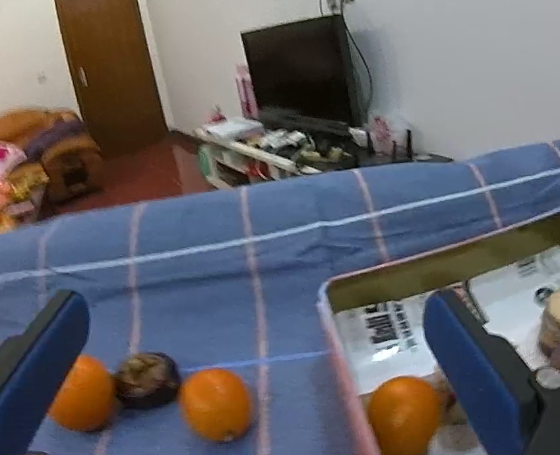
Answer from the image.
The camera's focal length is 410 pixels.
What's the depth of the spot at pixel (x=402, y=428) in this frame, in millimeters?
Roughly 153 mm.
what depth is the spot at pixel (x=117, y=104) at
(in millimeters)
I'd say 3957 mm.
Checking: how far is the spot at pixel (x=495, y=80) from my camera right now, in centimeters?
Around 105.8 cm.
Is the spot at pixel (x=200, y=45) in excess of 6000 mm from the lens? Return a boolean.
false
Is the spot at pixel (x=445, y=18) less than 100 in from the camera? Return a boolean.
true
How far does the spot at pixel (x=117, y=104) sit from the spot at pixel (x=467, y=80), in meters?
Around 3.772 m, point to point.
